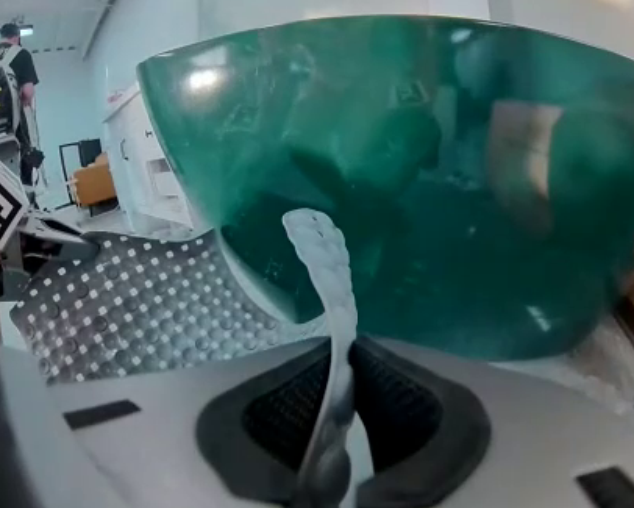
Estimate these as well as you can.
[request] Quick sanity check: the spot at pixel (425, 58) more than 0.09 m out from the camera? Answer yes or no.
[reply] Yes.
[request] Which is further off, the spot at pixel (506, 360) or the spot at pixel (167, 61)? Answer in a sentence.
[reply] Of the spot at pixel (506, 360) and the spot at pixel (167, 61), the camera is farther from the spot at pixel (506, 360).
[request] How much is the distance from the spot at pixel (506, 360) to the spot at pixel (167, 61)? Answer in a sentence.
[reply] The distance separating the spot at pixel (506, 360) and the spot at pixel (167, 61) is roughly 0.841 m.
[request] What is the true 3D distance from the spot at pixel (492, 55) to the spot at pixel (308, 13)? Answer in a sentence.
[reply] The spot at pixel (492, 55) and the spot at pixel (308, 13) sit about 1.260 m from each other.
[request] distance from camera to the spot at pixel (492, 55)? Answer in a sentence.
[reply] In this image, the depth of the spot at pixel (492, 55) is roughly 0.144 m.
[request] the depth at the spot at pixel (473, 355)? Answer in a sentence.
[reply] The spot at pixel (473, 355) appears at a camera distance of 0.408 m.
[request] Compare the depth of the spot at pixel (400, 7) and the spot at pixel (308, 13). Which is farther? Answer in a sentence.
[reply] Of the spot at pixel (400, 7) and the spot at pixel (308, 13), the more remote from the camera is the spot at pixel (308, 13).
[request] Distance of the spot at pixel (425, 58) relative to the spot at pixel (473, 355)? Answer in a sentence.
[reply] Taking depth into account, the spot at pixel (473, 355) and the spot at pixel (425, 58) are 0.517 m apart.
